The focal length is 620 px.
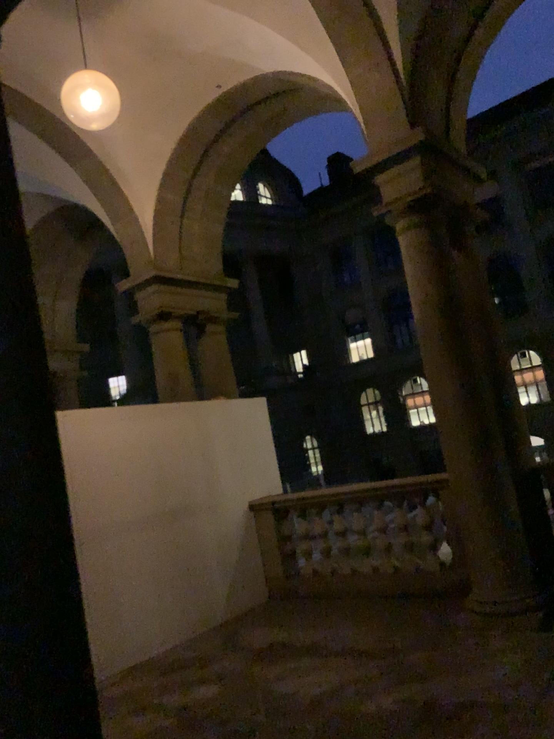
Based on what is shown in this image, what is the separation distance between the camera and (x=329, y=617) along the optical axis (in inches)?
196

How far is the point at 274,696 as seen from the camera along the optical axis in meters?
3.70

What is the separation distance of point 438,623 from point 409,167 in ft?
10.8

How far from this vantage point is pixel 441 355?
4.49 metres

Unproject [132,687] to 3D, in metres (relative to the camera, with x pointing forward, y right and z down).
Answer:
(4.27, -0.99, 2.25)

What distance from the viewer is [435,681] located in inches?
136

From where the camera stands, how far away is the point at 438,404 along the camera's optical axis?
4496 mm

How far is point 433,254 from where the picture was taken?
4609 millimetres

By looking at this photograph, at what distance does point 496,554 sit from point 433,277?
6.61 ft

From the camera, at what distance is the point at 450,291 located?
15.1 feet

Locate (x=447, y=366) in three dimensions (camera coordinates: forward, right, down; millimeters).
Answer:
(4469, 1241, 37)

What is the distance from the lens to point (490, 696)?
319 cm

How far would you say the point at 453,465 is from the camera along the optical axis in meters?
4.41

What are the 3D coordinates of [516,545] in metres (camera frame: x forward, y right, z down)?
(4.23, 1.65, 1.26)
